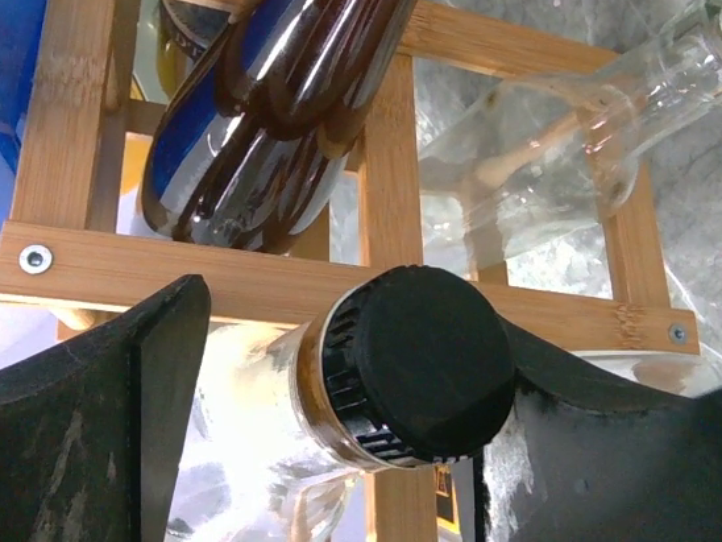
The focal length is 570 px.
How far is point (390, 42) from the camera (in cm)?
14.5
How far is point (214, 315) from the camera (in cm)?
15.5
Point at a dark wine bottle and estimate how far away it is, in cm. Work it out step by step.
Pixel: (257, 132)
Edge pixels: (224, 28), (372, 99)
Span in the image = √((372 − 224)² + (99 − 28)²) = 164 px
True span ≈ 4.9 cm
Depth = focal length × true span ÷ span in the image = 570 × 4.9 ÷ 164 = 17.0 cm
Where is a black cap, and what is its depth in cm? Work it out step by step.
Pixel: (416, 354)
Edge pixels: (396, 269), (438, 461)
Span in the image = √((438 − 396)² + (461 − 269)²) = 197 px
True span ≈ 2.7 cm
Depth = focal length × true span ÷ span in the image = 570 × 2.7 ÷ 197 = 7.8 cm
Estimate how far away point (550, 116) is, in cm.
20.2
